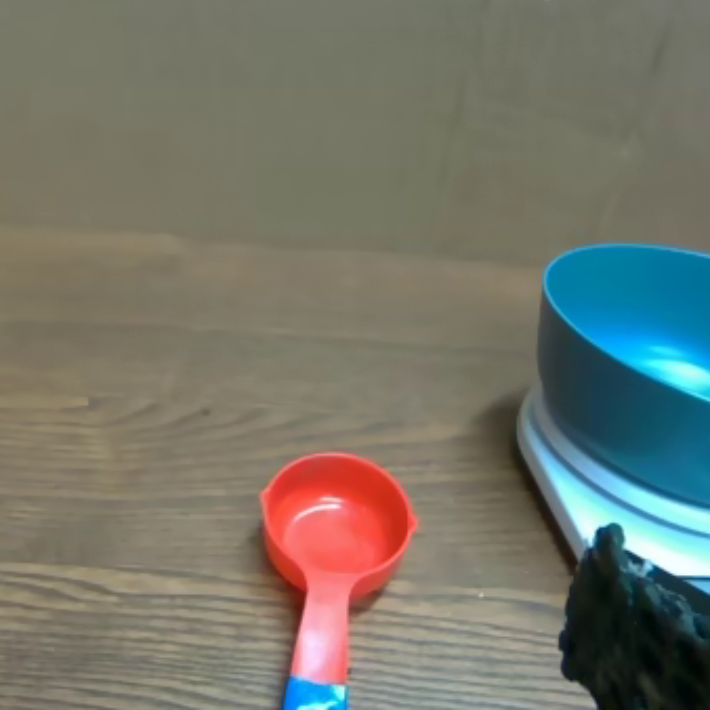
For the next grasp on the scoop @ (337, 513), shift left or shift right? right
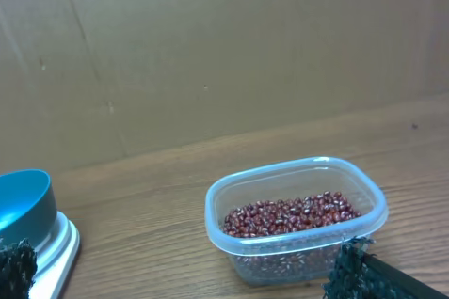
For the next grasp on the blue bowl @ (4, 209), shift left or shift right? left
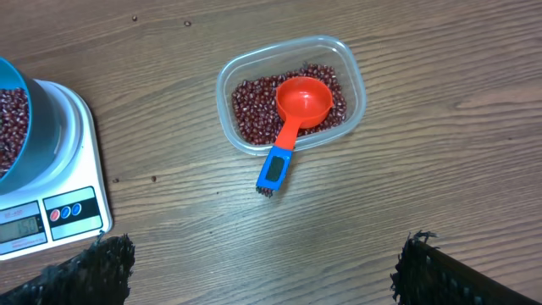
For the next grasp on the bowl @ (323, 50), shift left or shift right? right
